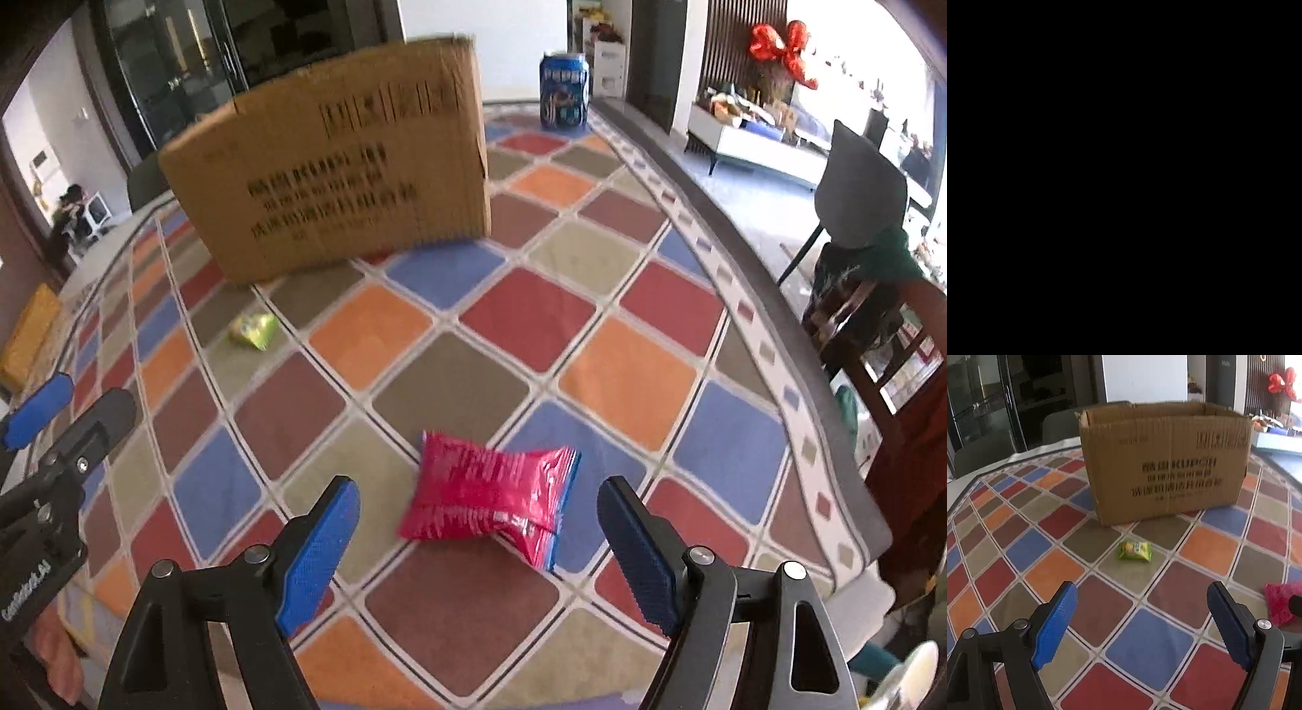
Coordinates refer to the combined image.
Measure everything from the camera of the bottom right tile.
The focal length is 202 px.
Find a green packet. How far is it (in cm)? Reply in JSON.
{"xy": [1134, 550], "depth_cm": 24.3}
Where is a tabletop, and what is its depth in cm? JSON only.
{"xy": [981, 586], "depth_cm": 22.3}
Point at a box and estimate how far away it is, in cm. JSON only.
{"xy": [1165, 462], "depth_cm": 23.8}
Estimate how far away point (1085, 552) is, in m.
0.266
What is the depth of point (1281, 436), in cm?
184.4
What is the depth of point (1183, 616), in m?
0.194
